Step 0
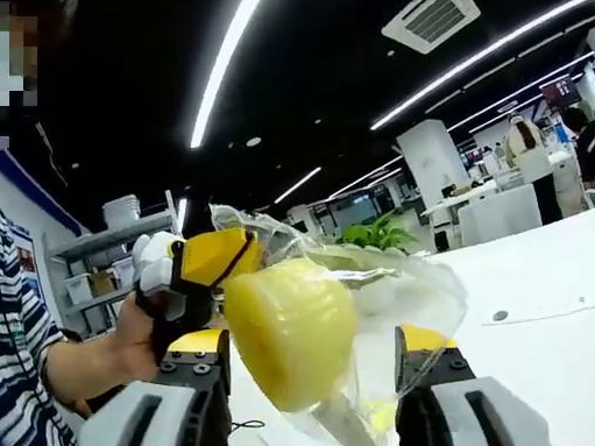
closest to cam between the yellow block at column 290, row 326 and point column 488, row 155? yellow block at column 290, row 326
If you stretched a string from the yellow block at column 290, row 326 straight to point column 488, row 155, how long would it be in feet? 17.7
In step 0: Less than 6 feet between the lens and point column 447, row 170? no
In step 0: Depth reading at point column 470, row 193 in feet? 8.5
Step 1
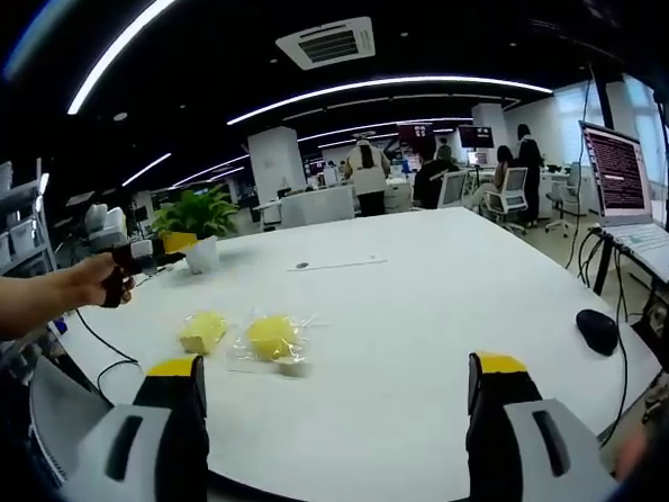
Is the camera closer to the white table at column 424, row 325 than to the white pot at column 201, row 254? yes
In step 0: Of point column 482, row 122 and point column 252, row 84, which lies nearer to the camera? point column 252, row 84
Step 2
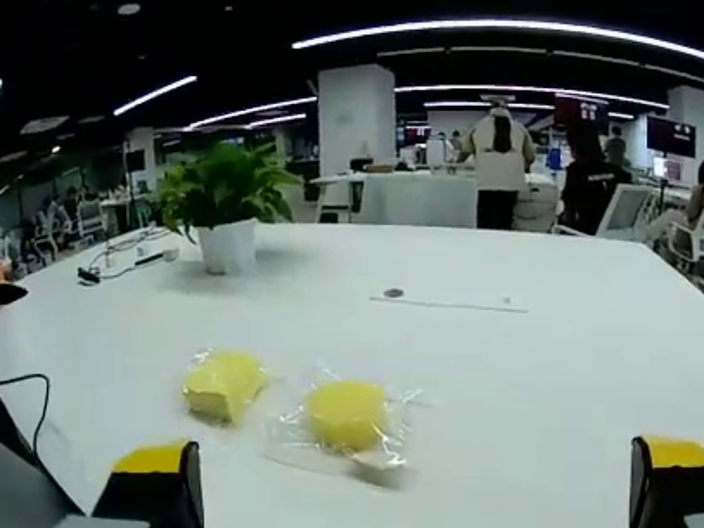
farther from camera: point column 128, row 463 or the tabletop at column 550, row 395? tabletop at column 550, row 395
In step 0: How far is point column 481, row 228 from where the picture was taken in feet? 3.0
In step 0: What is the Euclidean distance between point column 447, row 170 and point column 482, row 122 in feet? 5.0
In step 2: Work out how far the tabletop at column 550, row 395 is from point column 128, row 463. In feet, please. 1.3
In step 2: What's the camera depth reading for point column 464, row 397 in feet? 1.2
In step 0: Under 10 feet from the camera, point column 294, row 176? no
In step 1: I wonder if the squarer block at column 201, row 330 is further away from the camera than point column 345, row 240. no
